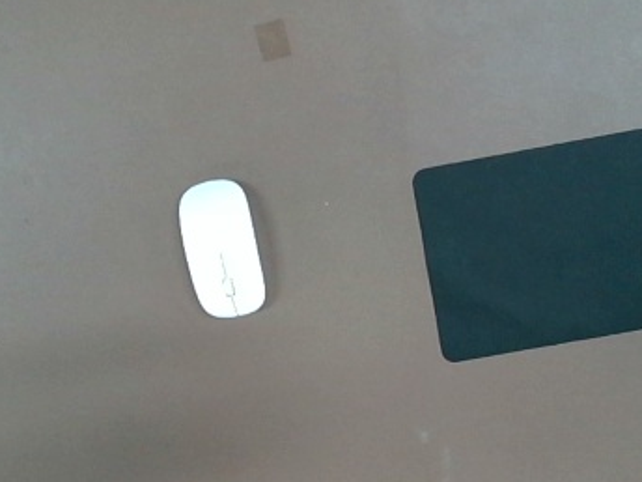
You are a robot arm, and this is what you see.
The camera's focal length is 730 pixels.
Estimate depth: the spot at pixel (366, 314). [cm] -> Around 60.1 centimetres.
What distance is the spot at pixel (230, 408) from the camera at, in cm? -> Around 61.5 centimetres.
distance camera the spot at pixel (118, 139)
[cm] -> Around 59.2 centimetres.
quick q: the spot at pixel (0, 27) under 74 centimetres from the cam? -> Yes.
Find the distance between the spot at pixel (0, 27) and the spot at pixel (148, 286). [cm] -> Around 23.9 centimetres.
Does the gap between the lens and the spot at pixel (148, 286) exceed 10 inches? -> Yes.
